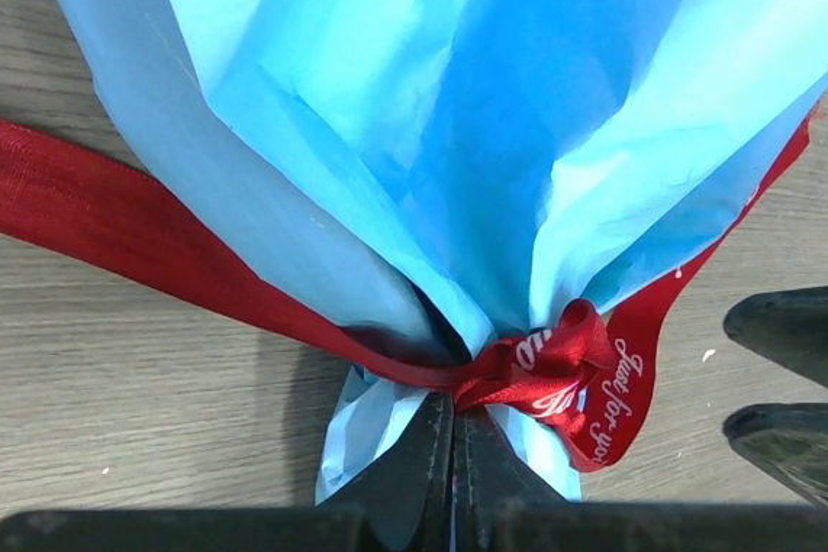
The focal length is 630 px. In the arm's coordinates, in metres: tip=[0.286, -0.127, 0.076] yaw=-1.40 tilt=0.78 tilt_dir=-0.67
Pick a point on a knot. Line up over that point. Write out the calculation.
Knot: at (531, 373)
Spot straight below the gripper: (331, 324)
Error right in the picture ~ 0.012 m
Error up in the picture ~ 0.010 m, after correcting for the viewing angle (in raw pixels, the point is below the landing spot)
Picture right, in the arm's axes = (cos(yaw), sin(yaw)) = (cos(-1.40), sin(-1.40)) = (0.170, -0.985)
Picture up, in the arm's axes = (-sin(yaw), cos(yaw)) = (0.985, 0.170)
Move = error right * picture right + error up * picture up = 0.012 * (0.170, -0.985) + 0.010 * (0.985, 0.170) = (0.012, -0.010) m
Target = tip + move = (0.286, -0.127) + (0.012, -0.010) = (0.298, -0.137) m
Distance to move = sqrt(0.012**2 + (-0.010)**2) = 0.016 m
Lined up before the move (within 0.02 m)? 0.016 < 0.02, so yes
